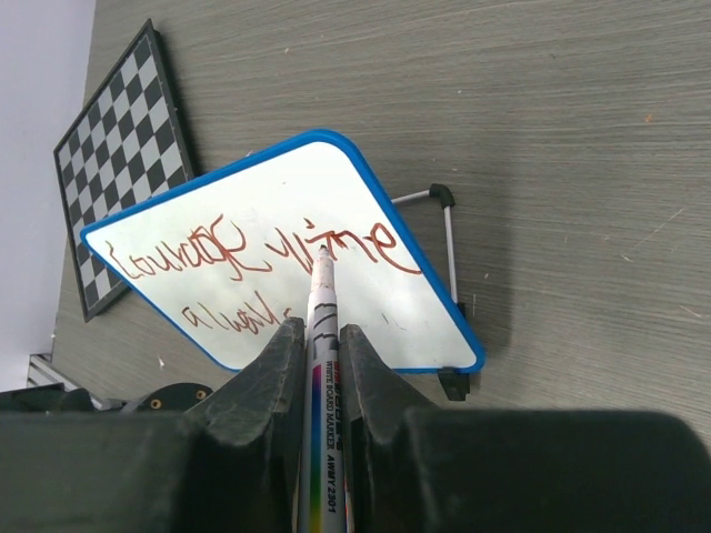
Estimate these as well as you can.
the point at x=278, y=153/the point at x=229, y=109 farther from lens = The point at x=229, y=109.
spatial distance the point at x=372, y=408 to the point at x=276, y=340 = 5 cm.
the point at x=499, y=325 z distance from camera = 37 cm.
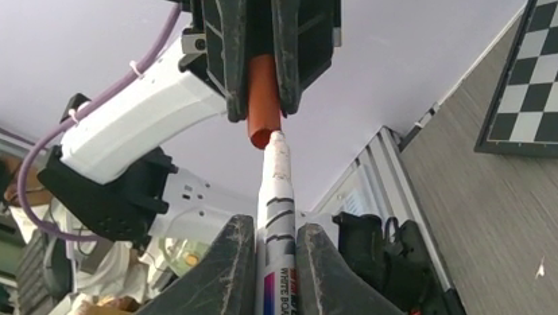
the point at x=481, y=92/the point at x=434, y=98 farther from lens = The point at x=434, y=98.
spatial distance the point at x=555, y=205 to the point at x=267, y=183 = 51 cm.
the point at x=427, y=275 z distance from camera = 69 cm.
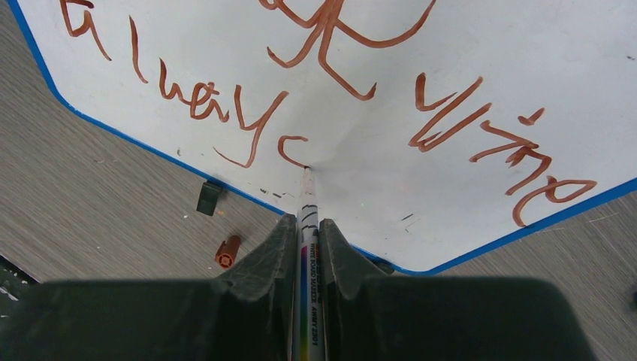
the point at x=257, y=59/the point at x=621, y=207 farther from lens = The point at x=621, y=207.
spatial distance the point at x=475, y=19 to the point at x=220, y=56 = 11 cm.
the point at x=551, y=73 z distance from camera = 11 cm.
